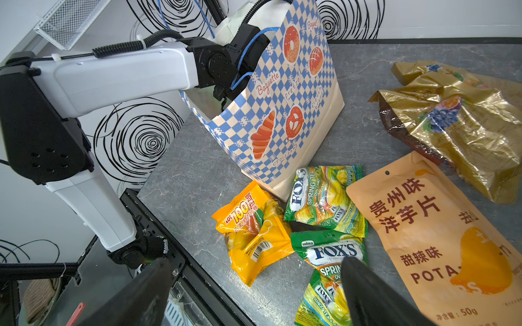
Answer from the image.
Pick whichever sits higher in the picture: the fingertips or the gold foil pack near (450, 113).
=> the gold foil pack near (450, 113)
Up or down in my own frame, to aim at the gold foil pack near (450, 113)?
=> up
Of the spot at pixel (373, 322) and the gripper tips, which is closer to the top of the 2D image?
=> the gripper tips
